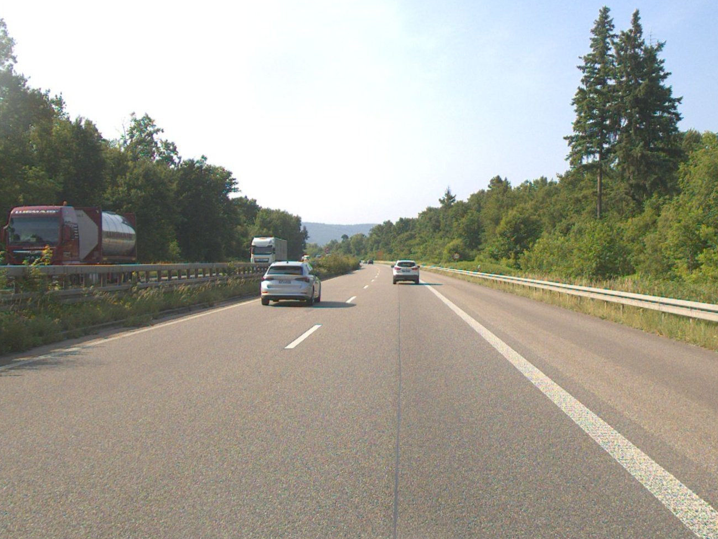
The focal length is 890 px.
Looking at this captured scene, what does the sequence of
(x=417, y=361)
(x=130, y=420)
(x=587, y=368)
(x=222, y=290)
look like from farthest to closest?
(x=222, y=290) > (x=417, y=361) > (x=587, y=368) > (x=130, y=420)

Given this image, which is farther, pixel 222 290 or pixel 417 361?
pixel 222 290

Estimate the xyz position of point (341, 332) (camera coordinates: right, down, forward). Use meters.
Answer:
(-0.39, 1.33, 19.82)

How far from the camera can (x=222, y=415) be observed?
9226 millimetres

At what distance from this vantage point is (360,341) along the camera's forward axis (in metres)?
17.6

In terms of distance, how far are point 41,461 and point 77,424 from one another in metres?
1.63

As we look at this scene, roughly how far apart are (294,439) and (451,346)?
29.3 ft

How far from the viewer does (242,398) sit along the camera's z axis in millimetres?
10317

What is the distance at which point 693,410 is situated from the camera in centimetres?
937

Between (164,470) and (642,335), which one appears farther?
(642,335)

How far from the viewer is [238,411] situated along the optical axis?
31.2 feet

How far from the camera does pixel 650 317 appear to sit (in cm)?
2026

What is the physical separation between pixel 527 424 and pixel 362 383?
323 cm

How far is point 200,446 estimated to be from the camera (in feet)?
25.2

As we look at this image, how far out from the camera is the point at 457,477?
6.46 m

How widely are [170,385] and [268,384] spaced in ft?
3.96

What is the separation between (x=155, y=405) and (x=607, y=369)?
22.1ft

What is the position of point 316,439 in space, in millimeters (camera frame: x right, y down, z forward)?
(-374, 1434, 7989)

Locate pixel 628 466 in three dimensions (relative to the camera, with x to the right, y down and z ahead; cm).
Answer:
(209, 146, 683)

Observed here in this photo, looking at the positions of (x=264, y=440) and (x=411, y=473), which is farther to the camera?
(x=264, y=440)

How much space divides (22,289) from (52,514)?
45.9ft

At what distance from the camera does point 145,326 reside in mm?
22160

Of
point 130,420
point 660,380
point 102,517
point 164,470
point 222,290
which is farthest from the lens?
point 222,290
